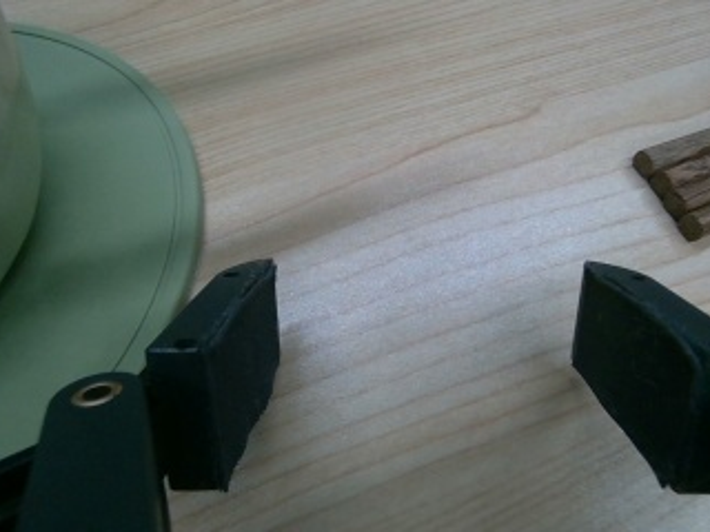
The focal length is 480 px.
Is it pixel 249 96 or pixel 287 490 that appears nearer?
pixel 287 490

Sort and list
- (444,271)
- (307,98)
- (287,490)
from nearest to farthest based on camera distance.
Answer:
(287,490) < (444,271) < (307,98)

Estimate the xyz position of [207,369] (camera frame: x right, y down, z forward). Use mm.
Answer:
(-20, 14, 65)

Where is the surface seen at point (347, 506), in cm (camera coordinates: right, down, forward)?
(-0.1, 4.7, 9.4)

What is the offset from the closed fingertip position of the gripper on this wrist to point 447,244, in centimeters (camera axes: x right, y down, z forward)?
(0.8, -1.3, 0.7)

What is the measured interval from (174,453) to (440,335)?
0.061 meters

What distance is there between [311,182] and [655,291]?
0.280 feet

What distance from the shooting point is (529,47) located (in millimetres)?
154

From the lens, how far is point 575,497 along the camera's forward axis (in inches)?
3.66

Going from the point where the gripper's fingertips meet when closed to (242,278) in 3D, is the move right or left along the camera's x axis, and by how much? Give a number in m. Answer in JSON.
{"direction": "left", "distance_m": 0.035}

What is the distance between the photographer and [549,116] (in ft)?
0.459

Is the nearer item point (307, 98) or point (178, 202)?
point (178, 202)

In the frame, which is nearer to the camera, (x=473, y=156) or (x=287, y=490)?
(x=287, y=490)

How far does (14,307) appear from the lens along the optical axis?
0.109m

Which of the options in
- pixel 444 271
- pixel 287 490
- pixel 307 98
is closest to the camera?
pixel 287 490

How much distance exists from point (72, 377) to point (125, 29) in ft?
0.383

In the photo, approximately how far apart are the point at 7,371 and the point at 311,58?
11.6 cm

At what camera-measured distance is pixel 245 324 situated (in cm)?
7.8

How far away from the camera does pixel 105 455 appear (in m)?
0.055

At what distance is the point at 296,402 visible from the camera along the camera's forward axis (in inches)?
4.07

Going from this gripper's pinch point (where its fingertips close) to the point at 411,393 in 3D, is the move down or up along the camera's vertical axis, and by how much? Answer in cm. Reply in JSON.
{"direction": "down", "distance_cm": 2.0}

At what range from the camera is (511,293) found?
0.373ft

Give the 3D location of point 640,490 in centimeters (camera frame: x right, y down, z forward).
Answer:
(5.7, 4.5, 9.3)

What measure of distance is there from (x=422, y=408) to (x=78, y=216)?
0.308 feet

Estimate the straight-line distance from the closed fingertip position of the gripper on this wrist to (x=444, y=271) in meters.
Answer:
0.010

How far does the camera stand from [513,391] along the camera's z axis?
10.3cm

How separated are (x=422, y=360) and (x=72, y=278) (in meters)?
0.082
